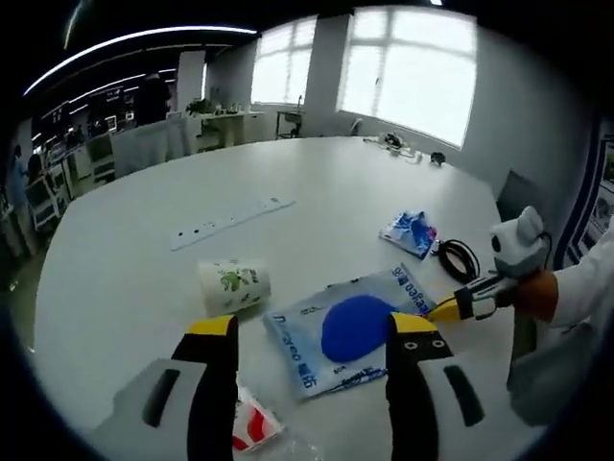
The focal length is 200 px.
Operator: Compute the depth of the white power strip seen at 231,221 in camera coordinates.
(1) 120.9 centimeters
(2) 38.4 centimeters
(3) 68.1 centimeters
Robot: (2) 38.4 centimeters
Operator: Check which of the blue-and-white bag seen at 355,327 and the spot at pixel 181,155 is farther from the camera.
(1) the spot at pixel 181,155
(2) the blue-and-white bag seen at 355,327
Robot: (1) the spot at pixel 181,155
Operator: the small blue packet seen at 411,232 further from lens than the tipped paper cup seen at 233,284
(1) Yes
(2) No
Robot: (1) Yes
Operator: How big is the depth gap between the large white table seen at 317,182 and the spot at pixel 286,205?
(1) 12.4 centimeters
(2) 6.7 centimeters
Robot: (1) 12.4 centimeters
